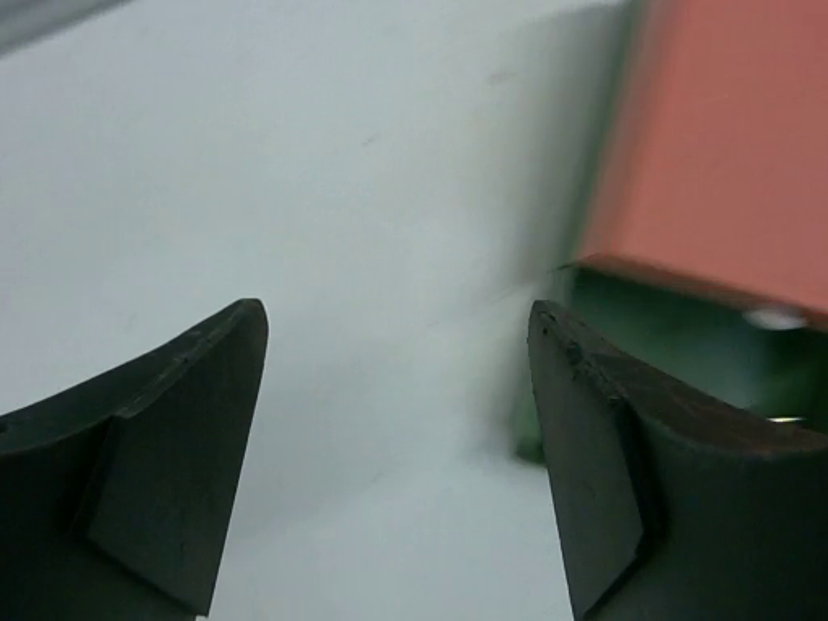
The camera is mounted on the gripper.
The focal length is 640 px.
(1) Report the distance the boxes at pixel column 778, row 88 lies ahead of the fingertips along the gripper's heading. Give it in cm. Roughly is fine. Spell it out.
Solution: Sixteen centimetres
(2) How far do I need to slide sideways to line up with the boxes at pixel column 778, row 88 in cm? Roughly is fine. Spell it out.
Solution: Right by seventeen centimetres
